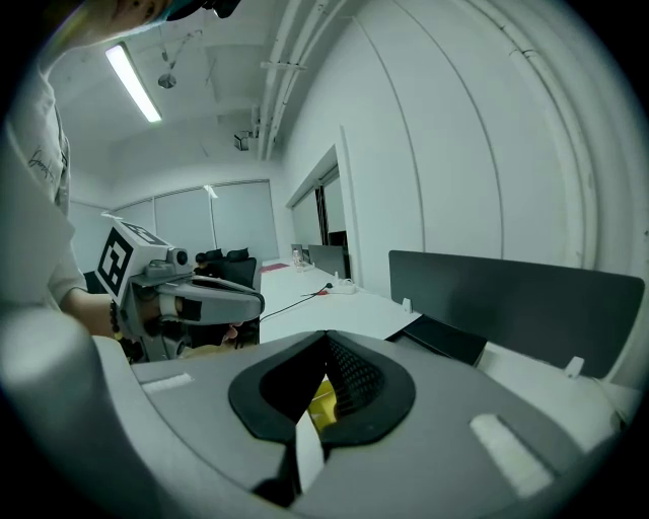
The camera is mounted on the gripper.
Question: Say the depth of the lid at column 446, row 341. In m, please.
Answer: 0.285 m

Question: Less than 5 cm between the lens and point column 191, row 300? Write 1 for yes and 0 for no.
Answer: 0

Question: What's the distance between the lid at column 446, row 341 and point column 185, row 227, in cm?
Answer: 366.6 cm

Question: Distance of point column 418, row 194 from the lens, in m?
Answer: 0.562 m

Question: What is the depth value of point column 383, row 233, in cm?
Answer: 79.3 cm

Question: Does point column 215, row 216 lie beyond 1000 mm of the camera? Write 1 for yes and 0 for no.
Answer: 1

